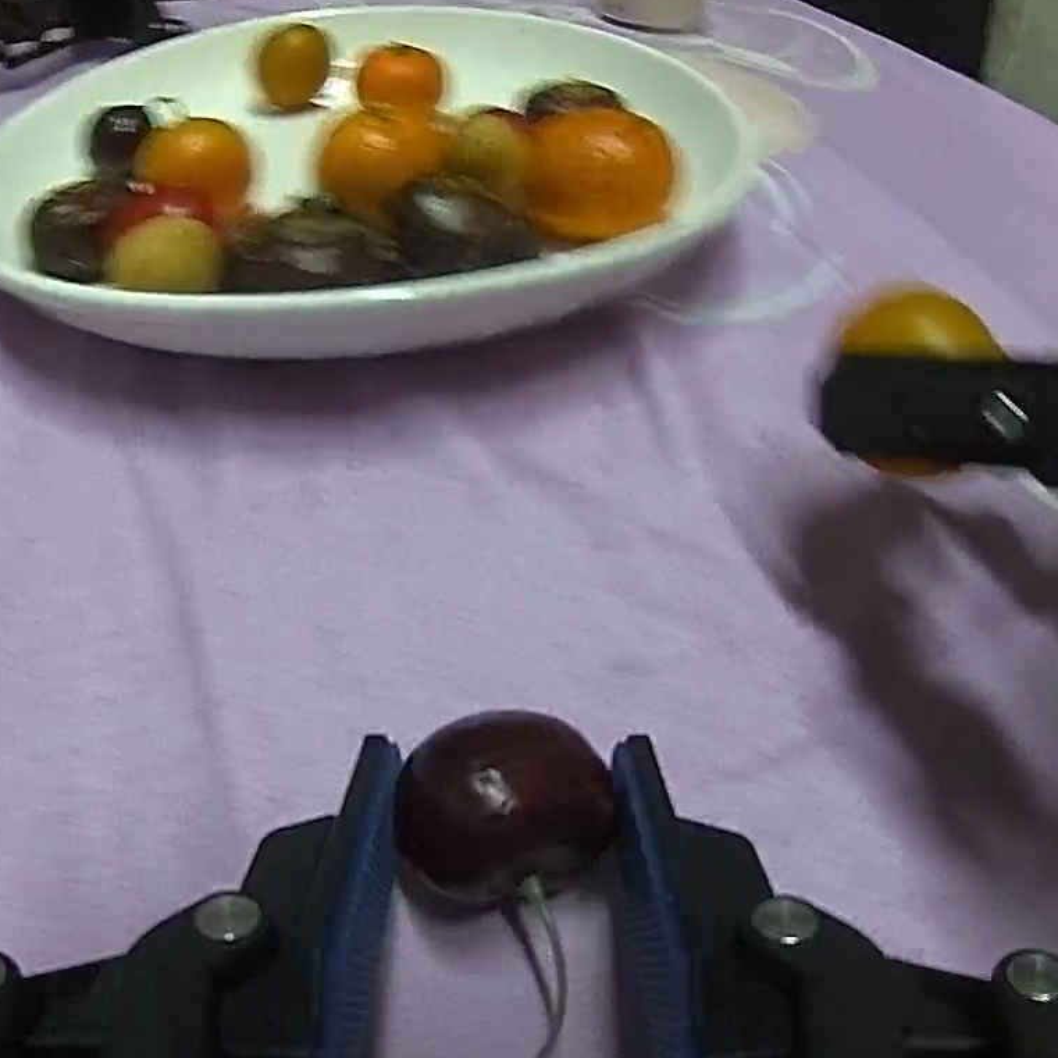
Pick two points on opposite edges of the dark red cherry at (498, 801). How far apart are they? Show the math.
True span ≈ 2.4 cm
Opposite edges: (458, 720), (538, 879)
Span in pixels = √((538 − 458)² + (879 − 720)²) = 178 px
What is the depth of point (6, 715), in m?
0.136
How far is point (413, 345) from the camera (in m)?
0.185
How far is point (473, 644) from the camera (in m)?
0.153
